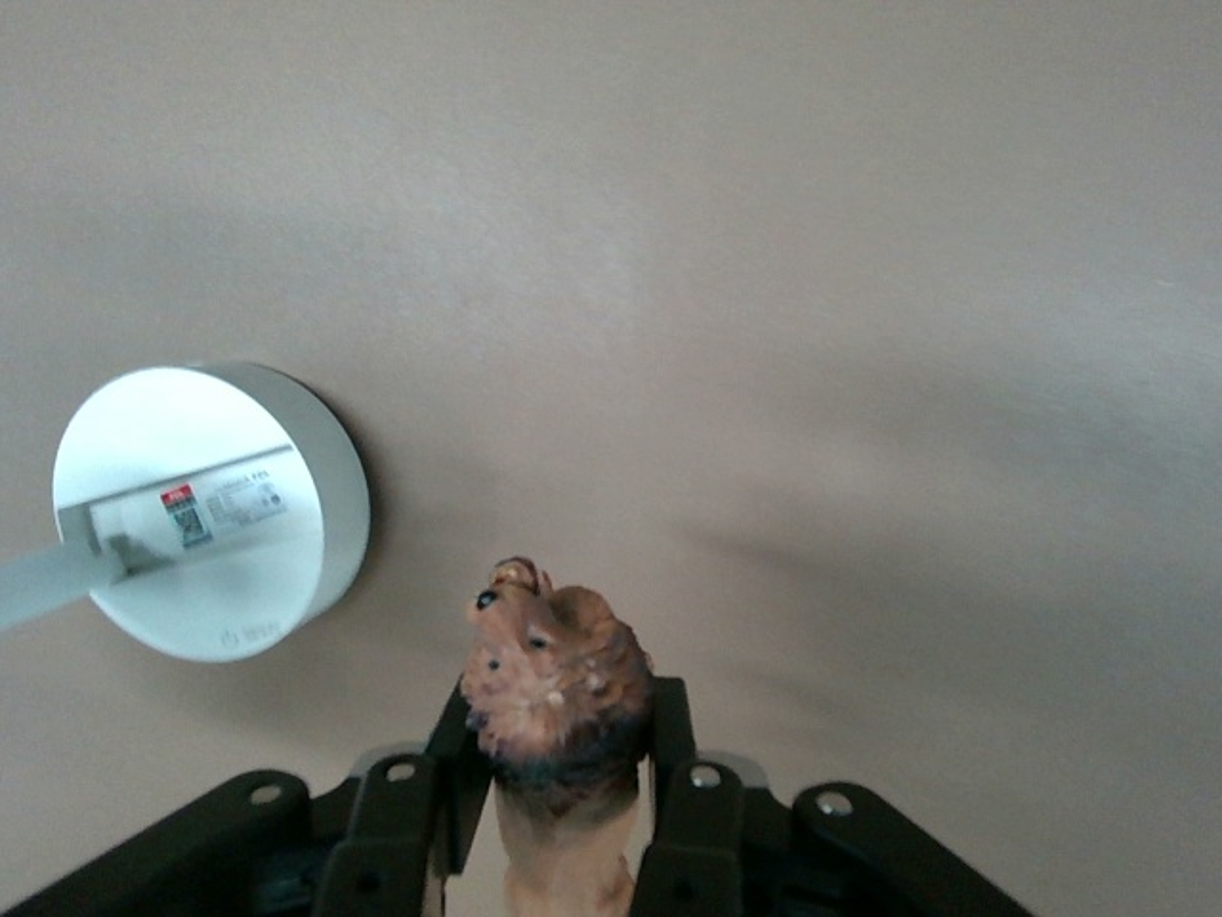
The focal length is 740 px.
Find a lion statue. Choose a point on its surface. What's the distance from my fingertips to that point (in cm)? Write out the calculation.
Where the fingertips would meet: at (570, 746), depth ≈ 16.4 cm
Lion statue: at (554, 671), depth ≈ 11.7 cm
Forward = object depth − fingertip depth = 11.7 − 16.4 = -4.7 cm
Right of the fingertips ≈ 0.0 cm
Down from the fingertips ≈ -3.0 cm
Straight-line distance = √(forward² + right² + down²) = √((-4.7)² + 0.0² + (-3.0)²) = 5.6 cm
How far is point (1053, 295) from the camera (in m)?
0.253
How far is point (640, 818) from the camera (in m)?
0.248
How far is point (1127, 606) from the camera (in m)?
0.269
